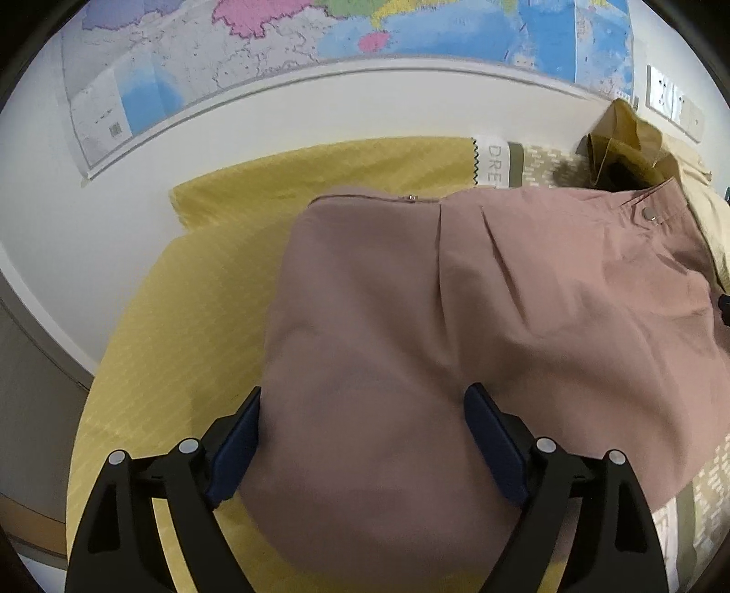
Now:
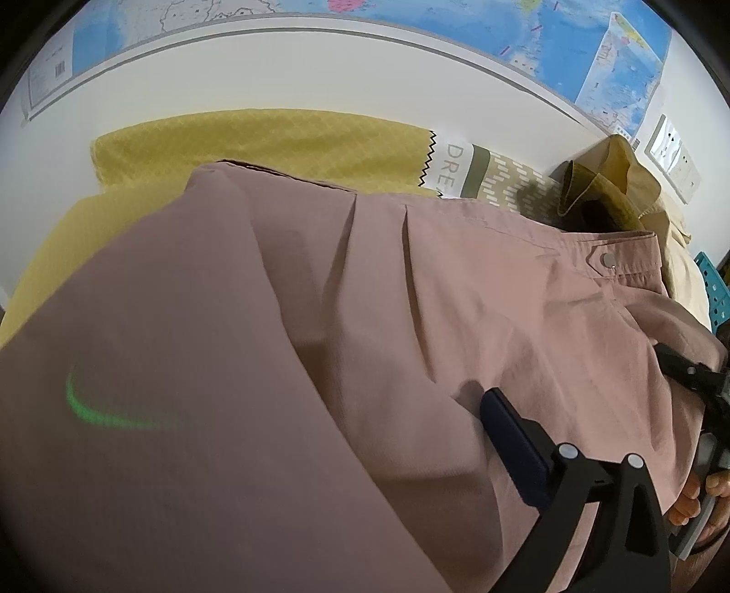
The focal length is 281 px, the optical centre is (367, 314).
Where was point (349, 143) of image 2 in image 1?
[411, 161]
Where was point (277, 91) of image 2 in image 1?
[338, 127]
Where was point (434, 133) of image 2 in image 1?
[474, 139]
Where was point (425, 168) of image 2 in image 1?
[476, 169]
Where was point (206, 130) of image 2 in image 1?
[287, 168]
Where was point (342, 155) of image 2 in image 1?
[408, 172]
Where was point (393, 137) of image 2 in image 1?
[443, 150]
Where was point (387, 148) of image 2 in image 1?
[442, 160]
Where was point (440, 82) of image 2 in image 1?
[467, 95]
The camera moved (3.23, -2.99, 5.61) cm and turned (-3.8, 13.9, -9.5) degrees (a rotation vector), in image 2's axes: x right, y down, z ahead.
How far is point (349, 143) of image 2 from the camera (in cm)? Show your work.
Match in image 1: (411, 161)
Lens distortion: too large to triangulate
Depth by eye ≈ 26.4 cm
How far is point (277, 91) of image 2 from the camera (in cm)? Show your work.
Match in image 1: (338, 127)
Lens distortion: too large to triangulate
Depth by eye ≈ 22.8 cm
